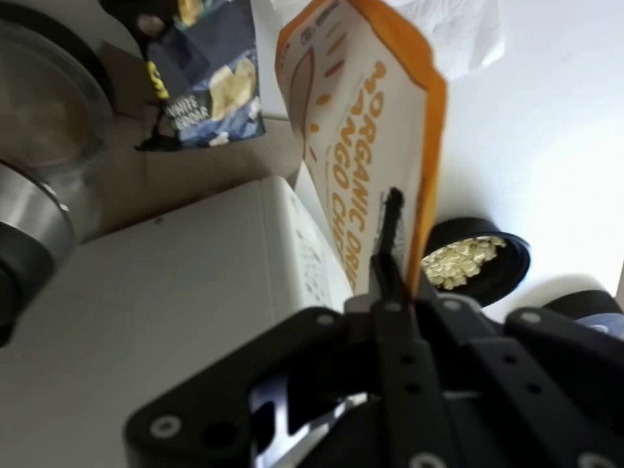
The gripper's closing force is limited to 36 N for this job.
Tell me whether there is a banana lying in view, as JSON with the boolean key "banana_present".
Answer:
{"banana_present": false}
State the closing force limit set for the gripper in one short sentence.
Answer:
The gripper's closing force limit is 36 N.
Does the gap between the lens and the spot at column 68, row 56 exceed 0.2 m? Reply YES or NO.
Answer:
YES
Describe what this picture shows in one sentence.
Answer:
A black gripper is at an orange and white dried mango package above a cluttered white surface, with a dark blue snack bag, a white box-like object and a black round container of pale pieces nearby.
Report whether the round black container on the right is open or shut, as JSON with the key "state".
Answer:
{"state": "open"}
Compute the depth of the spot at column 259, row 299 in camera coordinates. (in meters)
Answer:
0.410 m
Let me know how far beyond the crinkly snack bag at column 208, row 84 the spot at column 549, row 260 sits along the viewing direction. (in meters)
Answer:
0.336 m
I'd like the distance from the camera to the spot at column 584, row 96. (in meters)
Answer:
0.503 m
